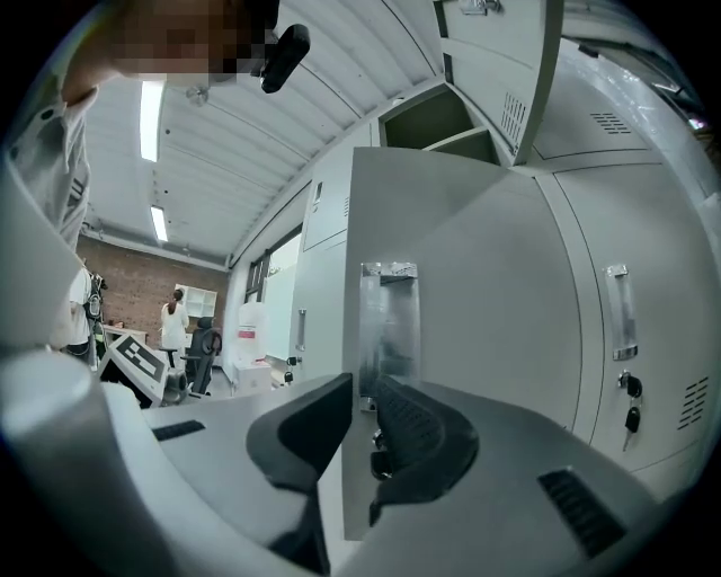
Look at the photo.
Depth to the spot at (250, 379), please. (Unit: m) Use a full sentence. Seen from the camera, the spot at (250, 379) lies at a depth of 1.12 m.
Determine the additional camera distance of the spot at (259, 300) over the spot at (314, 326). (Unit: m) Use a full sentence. In this image, the spot at (259, 300) is behind the spot at (314, 326) by roughly 2.34 m.
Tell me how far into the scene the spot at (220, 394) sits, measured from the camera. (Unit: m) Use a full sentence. The depth of the spot at (220, 394) is 1.95 m.
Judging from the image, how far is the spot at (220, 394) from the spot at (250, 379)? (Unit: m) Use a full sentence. The estimated distance from the spot at (250, 379) to the spot at (220, 394) is 1.85 m.
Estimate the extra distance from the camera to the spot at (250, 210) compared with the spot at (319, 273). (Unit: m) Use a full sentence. The extra depth of the spot at (250, 210) over the spot at (319, 273) is 1.82 m.
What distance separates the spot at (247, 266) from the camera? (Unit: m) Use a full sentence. Along the camera's viewing axis, the spot at (247, 266) is 3.42 m out.
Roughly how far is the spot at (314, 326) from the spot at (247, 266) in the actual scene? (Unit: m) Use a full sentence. Going straight from the spot at (314, 326) to the spot at (247, 266) covers 3.98 m.
